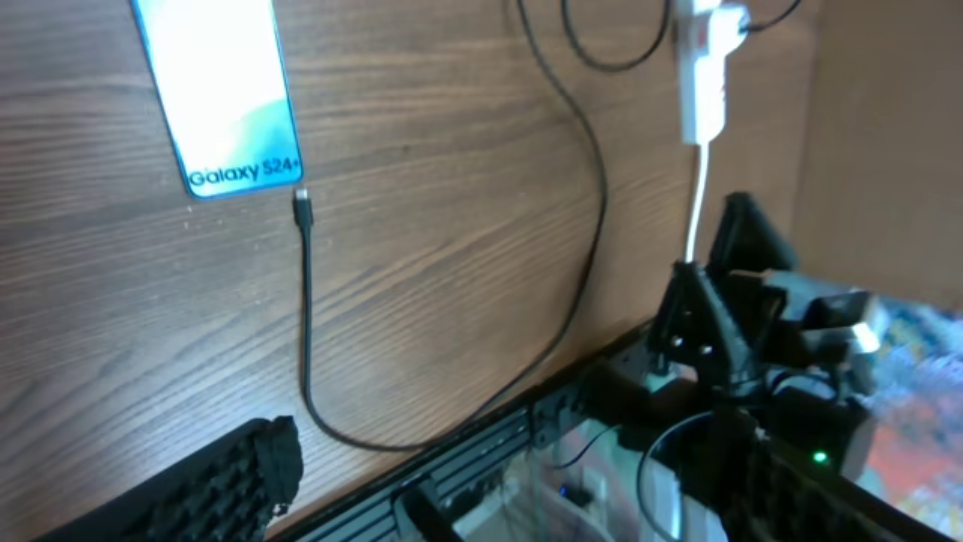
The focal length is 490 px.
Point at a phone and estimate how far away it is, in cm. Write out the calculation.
Position in the image: (212, 44)
Endpoints: (161, 102), (285, 78)
Apparent size = sqrt((285 - 161)^2 + (102 - 78)^2) = 126 px
Actual size ≈ 7.5 cm
Depth = focal length * actual size / apparent size = 490 * 7.5 / 126 = 29.2 cm
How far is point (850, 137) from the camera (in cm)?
76.6
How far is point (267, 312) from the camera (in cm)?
36.5
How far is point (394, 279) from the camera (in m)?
0.423
